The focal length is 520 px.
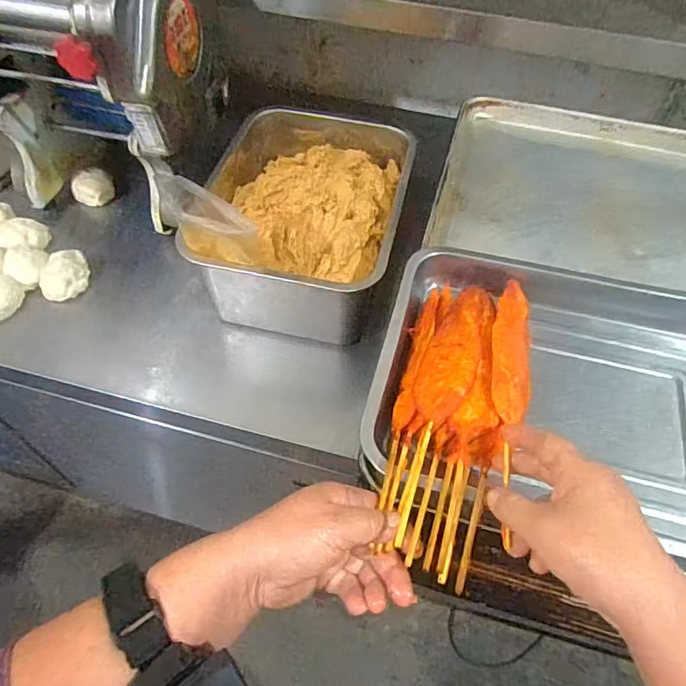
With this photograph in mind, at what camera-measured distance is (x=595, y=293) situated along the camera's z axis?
56.0 cm

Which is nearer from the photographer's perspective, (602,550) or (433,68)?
(602,550)

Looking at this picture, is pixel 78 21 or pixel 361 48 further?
pixel 361 48

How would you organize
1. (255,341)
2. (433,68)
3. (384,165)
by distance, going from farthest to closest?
(433,68), (384,165), (255,341)

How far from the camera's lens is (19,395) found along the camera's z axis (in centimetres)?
97.3

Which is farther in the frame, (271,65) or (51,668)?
(271,65)

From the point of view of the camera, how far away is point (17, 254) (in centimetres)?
78.4

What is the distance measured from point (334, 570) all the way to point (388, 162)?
643 mm

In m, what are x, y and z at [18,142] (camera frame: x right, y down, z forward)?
(-0.501, -0.310, 0.799)

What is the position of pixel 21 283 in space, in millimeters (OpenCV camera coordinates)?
(-474, -88, 762)

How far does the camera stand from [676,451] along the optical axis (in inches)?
17.41

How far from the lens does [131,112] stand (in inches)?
25.76

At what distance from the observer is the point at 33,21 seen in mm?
732

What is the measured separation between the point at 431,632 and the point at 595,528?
113.2 cm

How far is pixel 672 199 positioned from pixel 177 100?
65.2 cm

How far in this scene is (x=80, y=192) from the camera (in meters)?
0.897

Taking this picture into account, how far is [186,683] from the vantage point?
0.272 metres

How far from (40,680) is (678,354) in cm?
55.9

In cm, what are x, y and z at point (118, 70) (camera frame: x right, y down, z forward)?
(-26.6, -32.3, 61.4)

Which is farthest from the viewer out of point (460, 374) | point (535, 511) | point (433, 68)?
point (433, 68)

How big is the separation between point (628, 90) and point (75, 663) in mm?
1193

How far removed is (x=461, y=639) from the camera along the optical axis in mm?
1232

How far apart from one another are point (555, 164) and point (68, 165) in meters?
0.779
